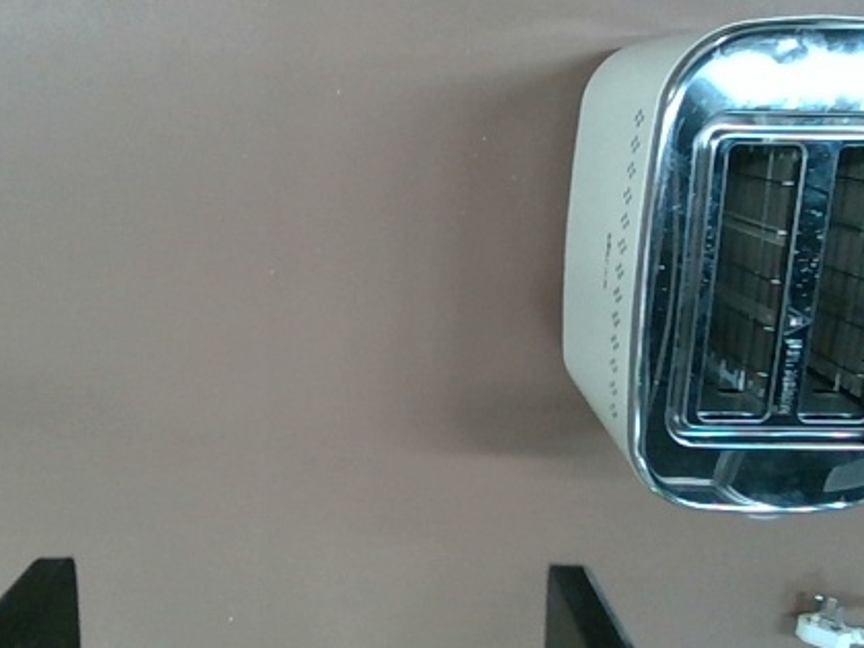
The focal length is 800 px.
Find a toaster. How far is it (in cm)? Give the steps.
Location: (770, 169)
Edges: (737, 511), (787, 18)
Size in the image = √((787 - 737)² + (511 - 18)²) = 496 px
True size ≈ 24.8 cm
Distance from the camera = focal length · true size / size in the image = 800 · 24.8 / 496 = 40.0 cm
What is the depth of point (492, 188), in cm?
55.7
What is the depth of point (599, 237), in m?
0.463
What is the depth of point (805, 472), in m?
0.412
